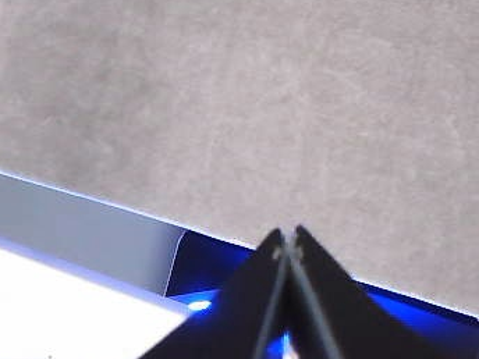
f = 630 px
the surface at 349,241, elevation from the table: 0.0 centimetres
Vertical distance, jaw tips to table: 22.2 centimetres
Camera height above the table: 35.1 centimetres
